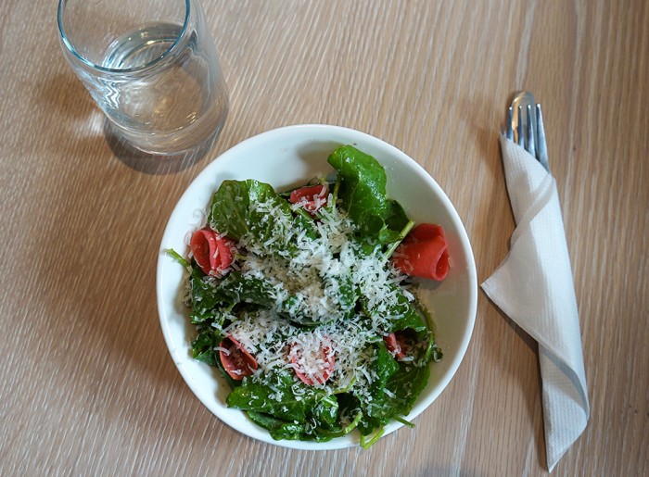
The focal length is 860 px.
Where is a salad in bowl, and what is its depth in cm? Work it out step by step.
Location: (313, 293)
Opposite edges: (208, 168), (416, 412)
Span in pixels = √((416 − 208)² + (412 − 168)²) = 321 px
True span ≈ 18.2 cm
Distance = focal length × true span ÷ span in pixels = 860 × 18.2 ÷ 321 = 48.8 cm
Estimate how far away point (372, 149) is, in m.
0.49
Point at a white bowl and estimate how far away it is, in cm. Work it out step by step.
Location: (287, 172)
Opposite edges: (159, 261), (468, 250)
Span in pixels = √((468 − 159)² + (261 − 250)²) = 309 px
True span ≈ 17.7 cm
Distance = focal length × true span ÷ span in pixels = 860 × 17.7 ÷ 309 = 49.3 cm
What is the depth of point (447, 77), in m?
0.57
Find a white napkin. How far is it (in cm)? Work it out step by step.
Location: (542, 296)
Opposite edges: (512, 141), (565, 452)
Span in pixels = √((565 − 512)² + (452 − 141)²) = 315 px
True span ≈ 19.7 cm
Distance = focal length × true span ÷ span in pixels = 860 × 19.7 ÷ 315 = 53.8 cm
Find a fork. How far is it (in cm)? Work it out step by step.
Location: (528, 127)
Opposite edges: (515, 94), (545, 169)
Span in pixels = √((545 − 515)² + (169 − 94)²) = 81 px
True span ≈ 5.4 cm
Distance = focal length × true span ÷ span in pixels = 860 × 5.4 ÷ 81 = 57.3 cm
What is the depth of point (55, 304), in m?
0.54
